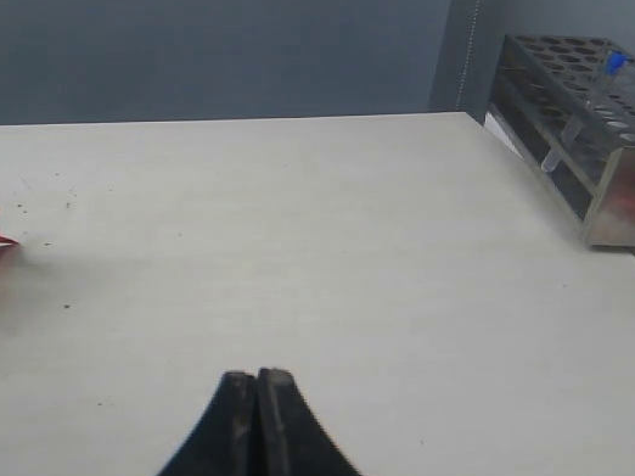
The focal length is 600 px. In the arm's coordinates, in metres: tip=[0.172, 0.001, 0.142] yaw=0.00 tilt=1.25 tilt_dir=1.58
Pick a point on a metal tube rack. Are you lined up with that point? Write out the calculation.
Metal tube rack: at (584, 121)
Spot straight below the gripper: below the image
Gap right in the image ~ 0.250 m
Gap up in the image ~ 0.348 m
Image right, in the arm's axes = (cos(yaw), sin(yaw)) = (cos(0.00), sin(0.00)) = (1.000, 0.000)
Image up, in the arm's axes = (-sin(yaw), cos(yaw)) = (0.000, 1.000)
Move = gap right * image right + gap up * image up = 0.250 * (1.000, 0.000) + 0.348 * (0.000, 1.000) = (0.250, 0.348) m
Goal = tip + move = (0.172, 0.001) + (0.250, 0.348) = (0.422, 0.349) m
Length of the move = sqrt(0.250**2 + 0.348**2) = 0.428 m
Lined up (within 0.02 m)? 0.428 >= 0.02, so no
